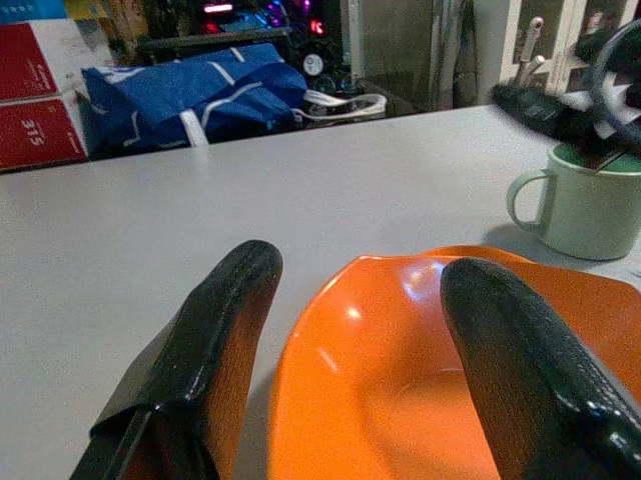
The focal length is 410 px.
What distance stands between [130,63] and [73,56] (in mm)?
324

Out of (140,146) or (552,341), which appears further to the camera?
(140,146)

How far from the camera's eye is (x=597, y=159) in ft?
0.941

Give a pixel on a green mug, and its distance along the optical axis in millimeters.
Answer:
(588, 200), 314 millimeters

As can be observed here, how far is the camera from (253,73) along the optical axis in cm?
70.7

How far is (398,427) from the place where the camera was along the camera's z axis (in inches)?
8.21

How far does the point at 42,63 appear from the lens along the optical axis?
0.617 m

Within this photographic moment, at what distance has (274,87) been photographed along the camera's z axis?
0.745 metres

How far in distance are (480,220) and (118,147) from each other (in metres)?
0.626

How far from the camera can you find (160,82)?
0.655 meters

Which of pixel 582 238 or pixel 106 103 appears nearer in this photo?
pixel 582 238

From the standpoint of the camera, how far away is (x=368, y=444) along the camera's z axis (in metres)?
0.194

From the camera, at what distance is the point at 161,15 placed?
1116 millimetres

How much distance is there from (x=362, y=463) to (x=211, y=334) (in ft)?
0.485

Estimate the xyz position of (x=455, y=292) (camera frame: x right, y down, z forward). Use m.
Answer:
(0.031, 0.013, 0.098)

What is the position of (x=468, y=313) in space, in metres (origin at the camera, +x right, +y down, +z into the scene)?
(0.031, 0.017, 0.091)

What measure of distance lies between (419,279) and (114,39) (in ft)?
3.426

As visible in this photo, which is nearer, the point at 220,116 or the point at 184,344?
the point at 184,344
